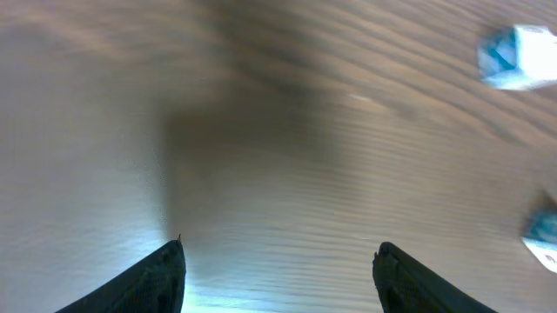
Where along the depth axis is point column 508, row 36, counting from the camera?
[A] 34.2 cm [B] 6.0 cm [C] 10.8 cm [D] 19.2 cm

[D] 19.2 cm

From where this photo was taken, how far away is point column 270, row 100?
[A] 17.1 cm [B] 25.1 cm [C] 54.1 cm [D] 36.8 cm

[A] 17.1 cm

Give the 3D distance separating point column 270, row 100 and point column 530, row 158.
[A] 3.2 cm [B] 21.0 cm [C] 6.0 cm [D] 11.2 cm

[B] 21.0 cm

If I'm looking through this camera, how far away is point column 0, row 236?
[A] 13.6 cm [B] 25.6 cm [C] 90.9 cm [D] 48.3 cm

[A] 13.6 cm

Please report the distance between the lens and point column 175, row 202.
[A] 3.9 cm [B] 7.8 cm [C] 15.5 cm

[C] 15.5 cm

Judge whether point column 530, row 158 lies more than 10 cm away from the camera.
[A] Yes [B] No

[A] Yes

